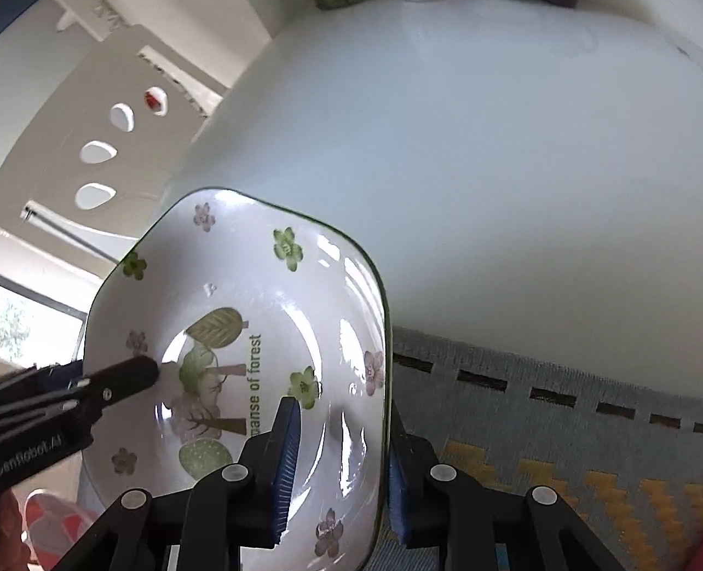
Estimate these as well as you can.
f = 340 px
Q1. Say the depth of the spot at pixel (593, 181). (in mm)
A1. Approximately 174 millimeters

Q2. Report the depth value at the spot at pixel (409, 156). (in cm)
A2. Approximately 22.0 centimeters

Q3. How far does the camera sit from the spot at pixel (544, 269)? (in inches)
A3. Approximately 6.4 inches

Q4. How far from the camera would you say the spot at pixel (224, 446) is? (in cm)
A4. Approximately 13.8 centimeters

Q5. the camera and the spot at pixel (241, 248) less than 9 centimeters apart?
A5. No

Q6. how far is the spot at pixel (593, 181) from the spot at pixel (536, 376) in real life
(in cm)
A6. Approximately 13.7 centimeters

